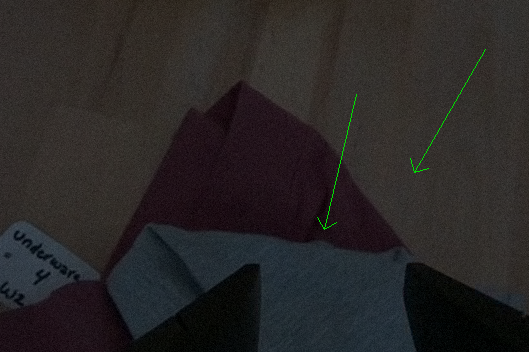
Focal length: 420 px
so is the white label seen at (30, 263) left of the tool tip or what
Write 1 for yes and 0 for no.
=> 1
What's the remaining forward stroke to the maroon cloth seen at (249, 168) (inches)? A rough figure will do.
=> 4
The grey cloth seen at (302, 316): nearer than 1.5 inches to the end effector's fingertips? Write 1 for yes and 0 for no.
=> 0
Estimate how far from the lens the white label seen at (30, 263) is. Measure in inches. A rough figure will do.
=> 8
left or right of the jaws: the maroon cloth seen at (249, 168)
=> left
